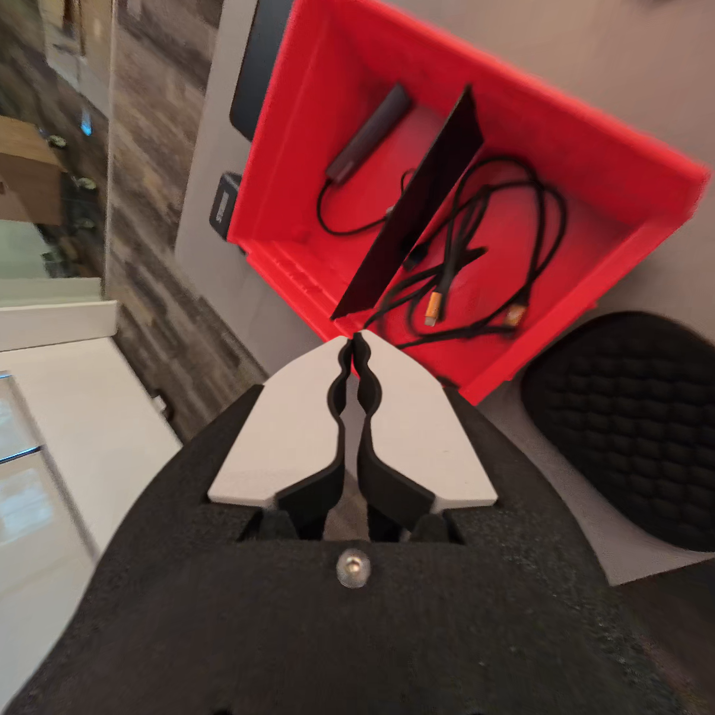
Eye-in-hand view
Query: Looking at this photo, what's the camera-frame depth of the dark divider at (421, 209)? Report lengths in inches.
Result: 10.3 inches from the camera.
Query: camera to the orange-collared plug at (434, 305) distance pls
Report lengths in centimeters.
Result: It's about 28.1 centimeters away.
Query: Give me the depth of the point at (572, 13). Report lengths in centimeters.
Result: That's 21.3 centimeters.
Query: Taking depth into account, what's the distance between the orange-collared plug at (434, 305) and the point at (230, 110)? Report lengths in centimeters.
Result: Straight line: 40.4 centimeters.
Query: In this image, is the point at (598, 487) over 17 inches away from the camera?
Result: no
